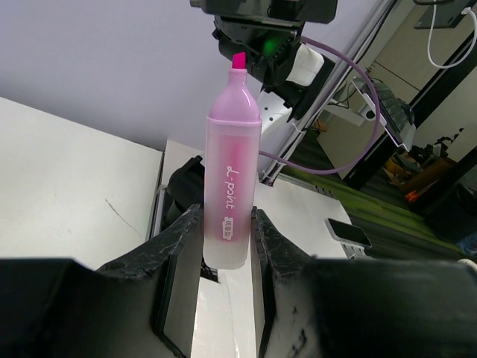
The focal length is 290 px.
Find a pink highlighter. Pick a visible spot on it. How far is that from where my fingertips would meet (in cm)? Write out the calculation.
Where the fingertips would meet: pixel (226, 214), depth: about 14.9 cm
Pink highlighter: pixel (234, 123), depth: about 12.1 cm
Ahead = object depth - fingertip depth = 12.1 - 14.9 = -2.8 cm
Right of the fingertips: about 0.4 cm
Down from the fingertips: about -4.1 cm
Distance = sqrt(ahead^2 + right^2 + down^2) = sqrt((-2.8)^2 + 0.4^2 + (-4.1)^2) = 5.0 cm
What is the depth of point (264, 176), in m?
0.842
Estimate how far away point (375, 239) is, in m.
2.678
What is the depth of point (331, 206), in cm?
94.0
